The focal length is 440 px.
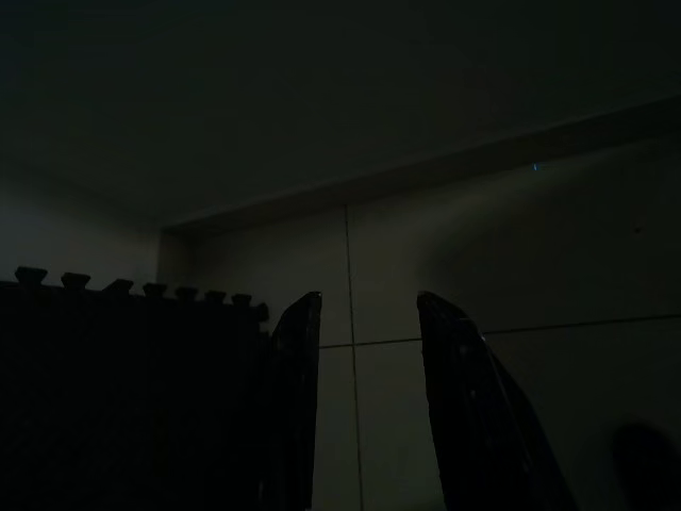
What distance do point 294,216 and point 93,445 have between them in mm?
499

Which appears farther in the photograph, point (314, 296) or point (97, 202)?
point (97, 202)

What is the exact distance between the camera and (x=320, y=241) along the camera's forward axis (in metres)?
0.844

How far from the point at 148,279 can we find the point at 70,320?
0.869ft

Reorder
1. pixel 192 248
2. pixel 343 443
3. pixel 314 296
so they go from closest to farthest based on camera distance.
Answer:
pixel 314 296 → pixel 343 443 → pixel 192 248

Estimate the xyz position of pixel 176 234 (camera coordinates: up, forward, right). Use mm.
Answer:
(39, 912, -349)

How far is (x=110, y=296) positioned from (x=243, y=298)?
0.227 m

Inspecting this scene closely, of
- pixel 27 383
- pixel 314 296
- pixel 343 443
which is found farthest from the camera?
pixel 343 443

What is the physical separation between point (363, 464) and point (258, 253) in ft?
1.432

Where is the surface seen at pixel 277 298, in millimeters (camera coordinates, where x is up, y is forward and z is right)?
(-86, 841, -127)

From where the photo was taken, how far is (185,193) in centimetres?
78.0

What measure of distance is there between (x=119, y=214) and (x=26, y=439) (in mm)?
424

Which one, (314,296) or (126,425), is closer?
(314,296)

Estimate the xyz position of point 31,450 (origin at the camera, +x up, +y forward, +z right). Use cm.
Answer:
(-23.3, 51.4, -36.7)

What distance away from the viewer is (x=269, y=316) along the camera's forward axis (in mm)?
833

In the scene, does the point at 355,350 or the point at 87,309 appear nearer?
the point at 87,309

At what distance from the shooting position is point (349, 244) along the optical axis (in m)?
0.823

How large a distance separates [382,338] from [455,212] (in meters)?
0.258

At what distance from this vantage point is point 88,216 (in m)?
0.769

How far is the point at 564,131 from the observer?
644 millimetres

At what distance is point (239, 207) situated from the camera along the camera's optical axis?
2.706 ft

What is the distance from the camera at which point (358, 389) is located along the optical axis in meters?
0.738

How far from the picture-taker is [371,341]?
0.753 meters
